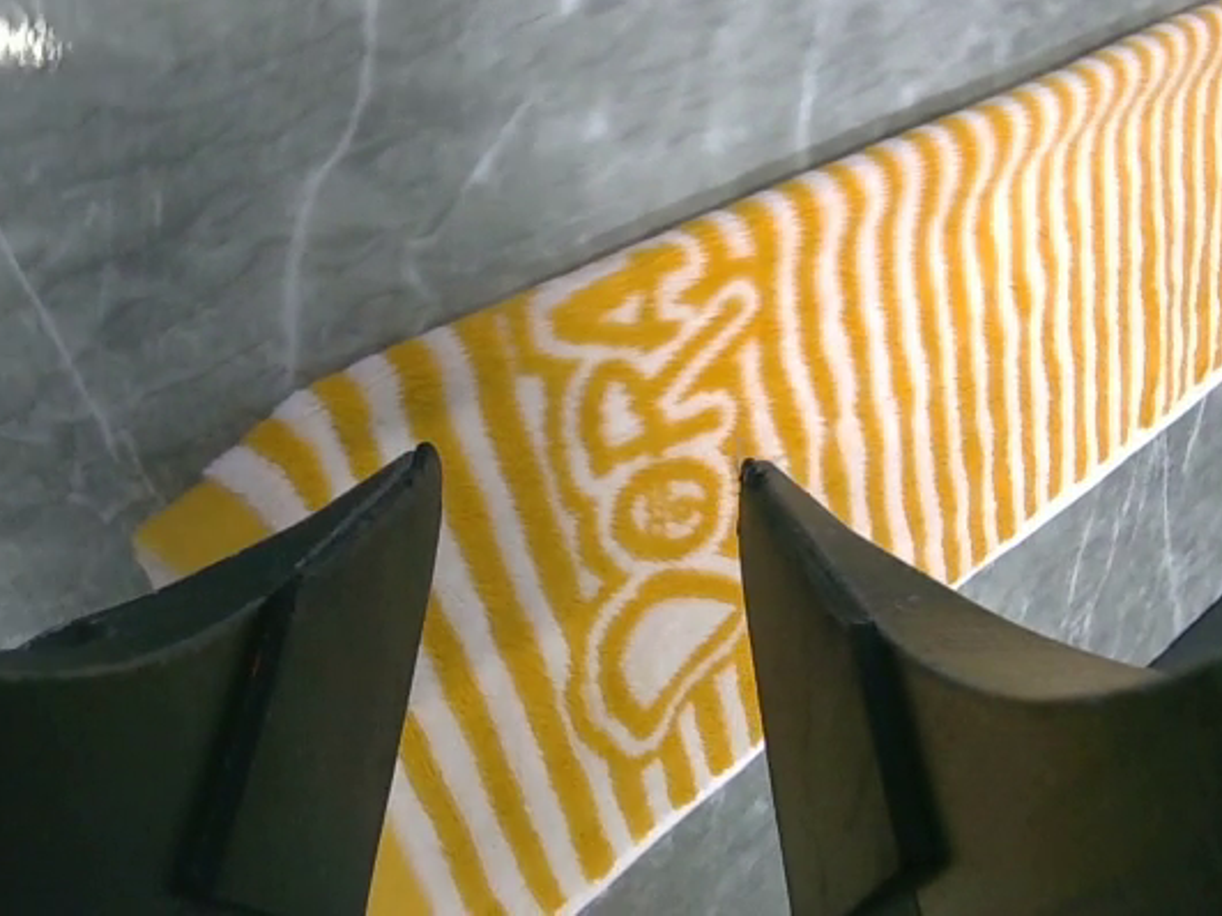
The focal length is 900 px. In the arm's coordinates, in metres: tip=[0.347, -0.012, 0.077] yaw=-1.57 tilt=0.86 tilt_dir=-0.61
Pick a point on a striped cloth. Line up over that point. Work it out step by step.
Striped cloth: pixel (960, 316)
Spot straight below the gripper: (446, 399)
Gap right in the picture ≈ 0.178 m
Gap up in the picture ≈ 0.005 m
Picture right, in the arm's axes = (cos(yaw), sin(yaw)) = (cos(-1.57), sin(-1.57)) = (0.001, -1.000)
Picture up, in the arm's axes = (-sin(yaw), cos(yaw)) = (1.000, 0.001)
Move = gap right * picture right + gap up * picture up = 0.178 * (0.001, -1.000) + 0.005 * (1.000, 0.001) = (0.005, -0.178) m
Goal = tip + move = (0.347, -0.012) + (0.005, -0.178) = (0.352, -0.190) m
Length of the move = sqrt(0.005^2 + (-0.178)^2) = 0.178 m
Already lined up (within 0.02 m)? 0.178 >= 0.02, so no
